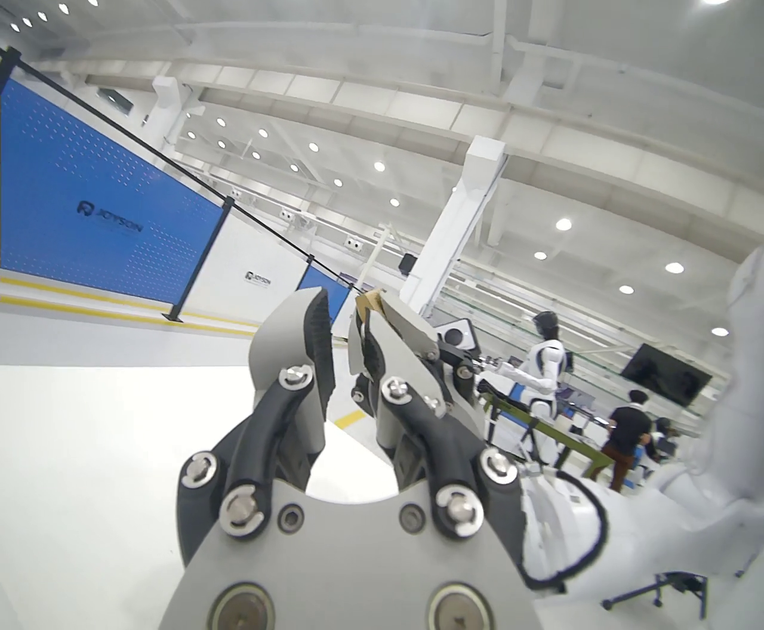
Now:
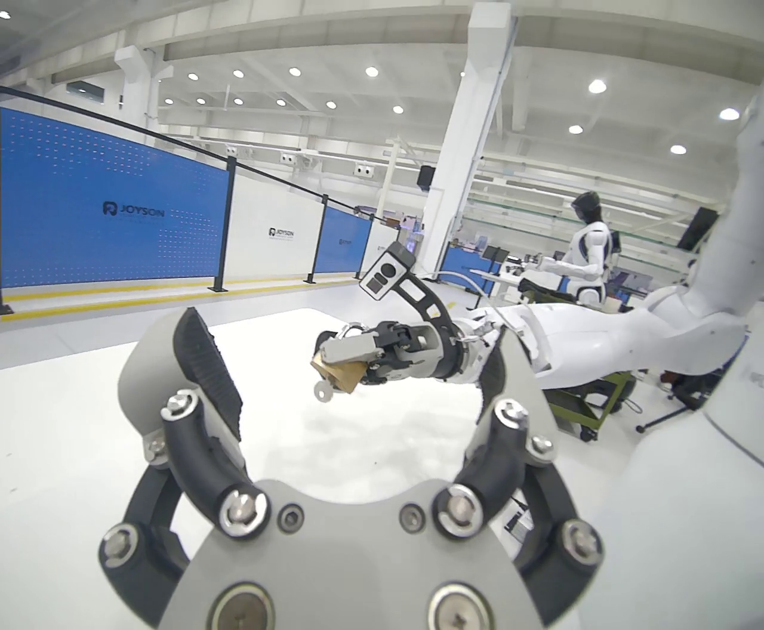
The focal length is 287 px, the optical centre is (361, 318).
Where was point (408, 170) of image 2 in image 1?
[393, 254]
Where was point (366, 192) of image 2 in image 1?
[351, 263]
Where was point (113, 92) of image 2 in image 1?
[141, 110]
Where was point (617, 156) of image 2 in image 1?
[573, 285]
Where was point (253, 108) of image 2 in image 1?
[268, 164]
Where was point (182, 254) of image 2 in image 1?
[148, 274]
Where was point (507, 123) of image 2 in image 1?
[483, 237]
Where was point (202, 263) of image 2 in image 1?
[165, 288]
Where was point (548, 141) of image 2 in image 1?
[516, 260]
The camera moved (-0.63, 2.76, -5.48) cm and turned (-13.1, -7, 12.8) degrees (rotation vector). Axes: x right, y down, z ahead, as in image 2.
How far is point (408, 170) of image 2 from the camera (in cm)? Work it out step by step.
In image 1: (393, 254)
Lens distortion: small
Without the rotation = (393, 254) rotated by (13.1, 7, -12.8) degrees = (409, 168)
Parallax in y = 168 − 170 = -2 px, too small to triangulate
Depth ≈ 655.2 cm
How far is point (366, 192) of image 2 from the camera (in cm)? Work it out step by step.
In image 1: (351, 263)
Lens distortion: small
Without the rotation = (351, 263) rotated by (13.1, 7, -12.8) degrees = (366, 191)
Parallax in y = 191 − 192 = -1 px, too small to triangulate
Depth ≈ 681.4 cm
